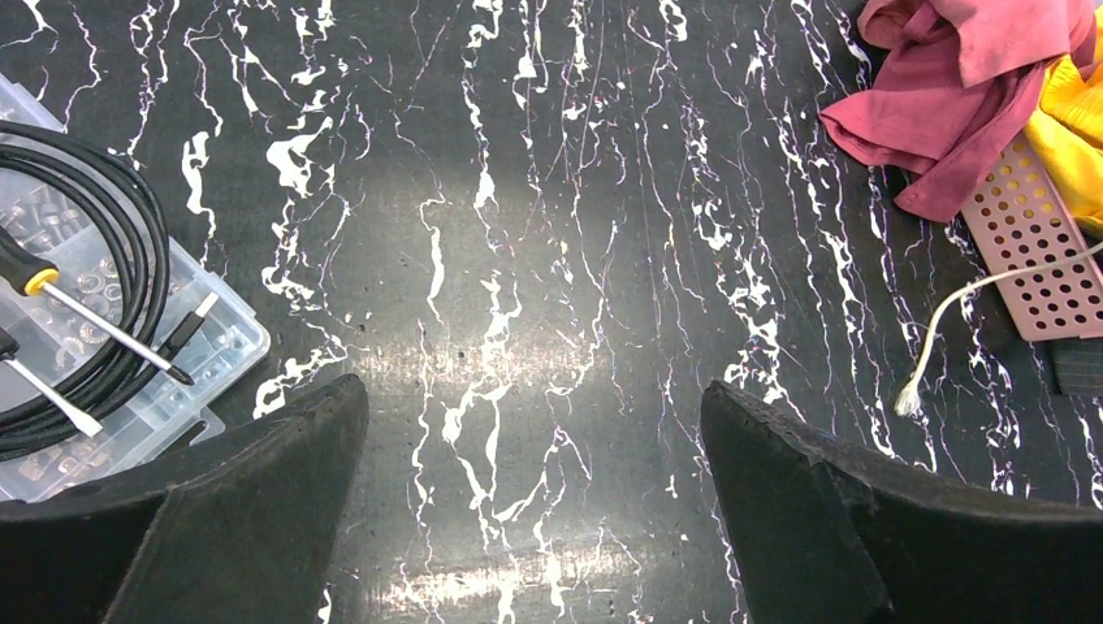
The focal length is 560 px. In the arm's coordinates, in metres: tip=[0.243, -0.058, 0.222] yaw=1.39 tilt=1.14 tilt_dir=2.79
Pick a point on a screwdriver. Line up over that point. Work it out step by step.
Screwdriver: at (29, 272)
Where the gripper would land: (416, 421)
Error right in the image ≈ -0.177 m
Error up in the image ≈ 0.055 m
Image right, in the arm's axes = (cos(yaw), sin(yaw)) = (cos(1.39), sin(1.39)) = (0.180, 0.984)
Image up, in the arm's axes = (-sin(yaw), cos(yaw)) = (-0.984, 0.180)
Move = error right × image right + error up × image up = -0.177 × (0.180, 0.984) + 0.055 × (-0.984, 0.180) = (-0.086, -0.164) m
Goal = tip + move = (0.243, -0.058) + (-0.086, -0.164) = (0.157, -0.222) m
Distance to move = √((-0.086)² + (-0.164)²) = 0.185 m
Already lined up (within 0.02 m)? 0.185 ≥ 0.02, so no
